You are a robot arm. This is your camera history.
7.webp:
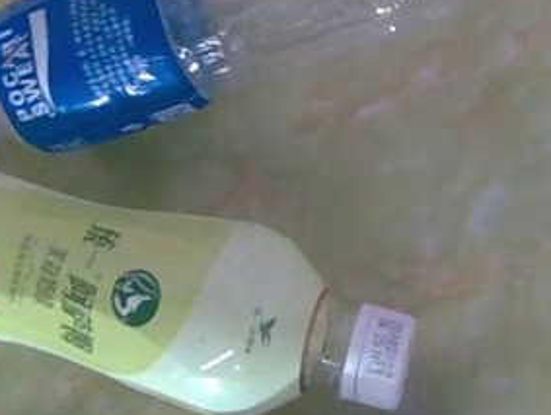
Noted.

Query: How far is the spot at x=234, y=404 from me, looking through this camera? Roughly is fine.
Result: approx. 9 in
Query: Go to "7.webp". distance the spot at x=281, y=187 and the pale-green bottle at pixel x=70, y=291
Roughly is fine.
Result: approx. 4 in
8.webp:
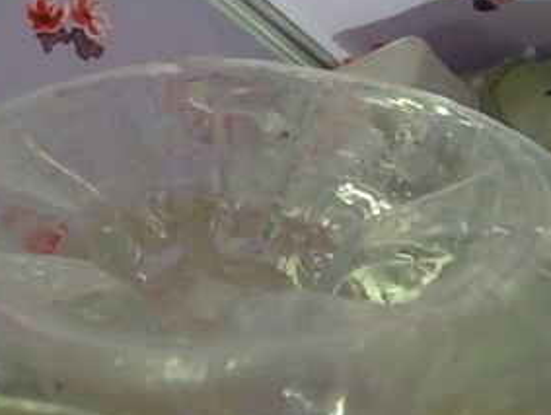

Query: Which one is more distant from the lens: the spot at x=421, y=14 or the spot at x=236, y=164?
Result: the spot at x=421, y=14
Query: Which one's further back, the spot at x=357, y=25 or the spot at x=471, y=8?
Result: the spot at x=357, y=25
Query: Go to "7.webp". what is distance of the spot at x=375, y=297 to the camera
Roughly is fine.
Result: approx. 11 in
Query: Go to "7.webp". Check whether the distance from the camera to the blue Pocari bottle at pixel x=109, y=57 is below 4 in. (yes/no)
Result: no
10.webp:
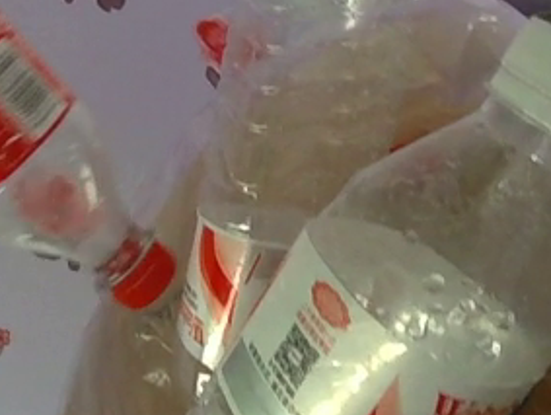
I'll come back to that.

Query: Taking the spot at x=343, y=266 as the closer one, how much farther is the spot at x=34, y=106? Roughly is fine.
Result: approx. 4 in
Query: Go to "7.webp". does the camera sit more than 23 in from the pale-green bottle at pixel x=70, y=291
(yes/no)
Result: no
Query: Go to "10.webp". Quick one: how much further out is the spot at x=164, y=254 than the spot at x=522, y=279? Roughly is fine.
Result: approx. 6 in
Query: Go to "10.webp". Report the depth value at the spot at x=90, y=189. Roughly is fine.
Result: approx. 11 in
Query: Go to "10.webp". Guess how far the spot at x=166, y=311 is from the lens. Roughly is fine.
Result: approx. 13 in
